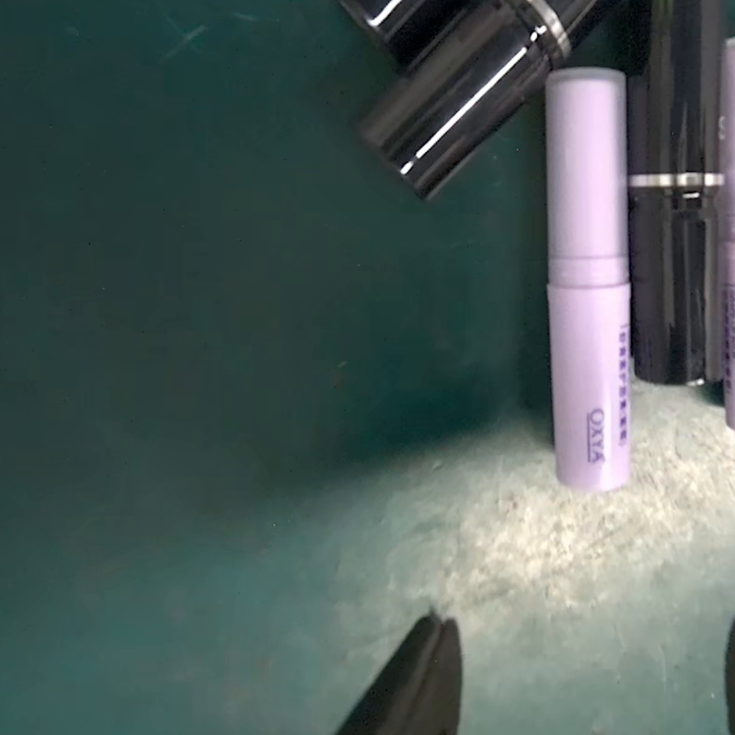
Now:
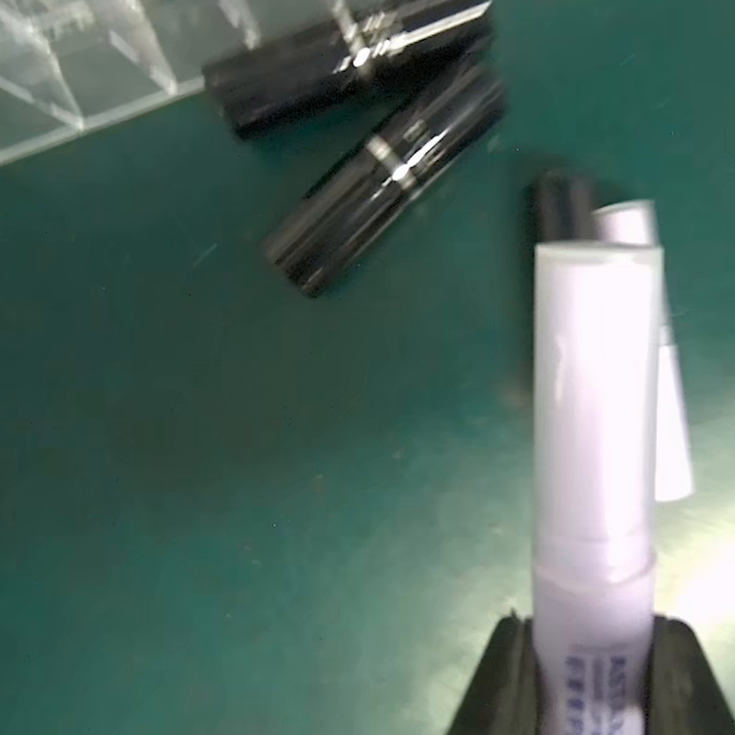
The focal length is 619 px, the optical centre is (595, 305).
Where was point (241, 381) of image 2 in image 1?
[236, 224]
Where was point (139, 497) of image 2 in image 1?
[99, 366]
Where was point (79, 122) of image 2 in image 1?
out of view
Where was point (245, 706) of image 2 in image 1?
[240, 629]
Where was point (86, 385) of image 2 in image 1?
[18, 209]
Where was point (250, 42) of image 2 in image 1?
out of view
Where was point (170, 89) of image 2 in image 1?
out of view
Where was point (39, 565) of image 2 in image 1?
out of view
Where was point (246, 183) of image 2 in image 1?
out of view
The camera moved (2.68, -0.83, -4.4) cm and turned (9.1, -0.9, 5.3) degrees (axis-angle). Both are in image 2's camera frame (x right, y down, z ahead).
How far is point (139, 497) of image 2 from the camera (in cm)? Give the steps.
In image 1: (99, 366)
Lens distortion: small, but non-square pixels can throw off triangulation
Depth by eye: about 16.4 cm
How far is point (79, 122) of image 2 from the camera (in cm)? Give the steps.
In image 1: out of view, so can't triangulate
Depth by eye: about 16.3 cm
